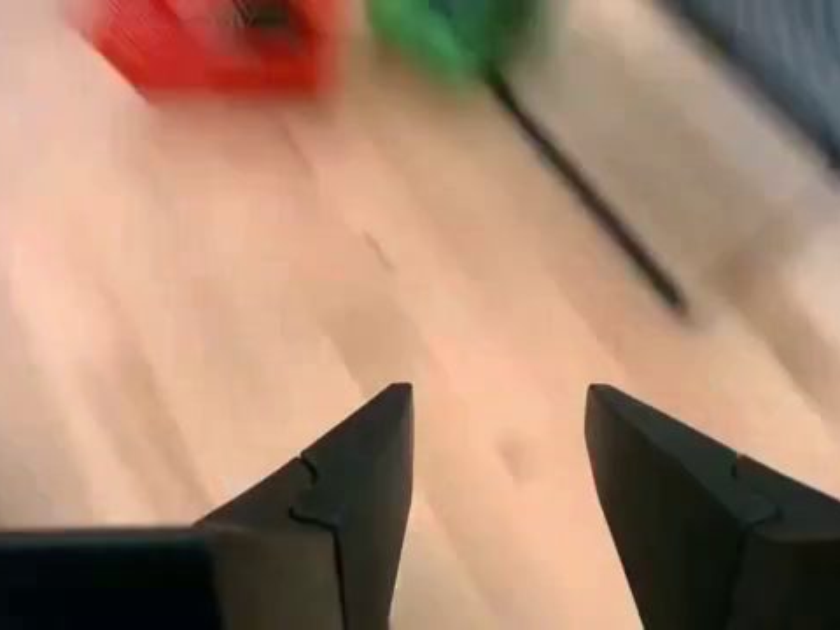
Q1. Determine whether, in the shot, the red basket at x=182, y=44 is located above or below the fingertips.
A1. Above.

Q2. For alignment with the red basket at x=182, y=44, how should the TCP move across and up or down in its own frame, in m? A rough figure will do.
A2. Left 0.19 meters and up 0.09 meters.

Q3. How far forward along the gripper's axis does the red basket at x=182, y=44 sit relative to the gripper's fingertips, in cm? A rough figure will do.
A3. Approx. 32 centimeters.

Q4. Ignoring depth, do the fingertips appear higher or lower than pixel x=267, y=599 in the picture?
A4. Higher.

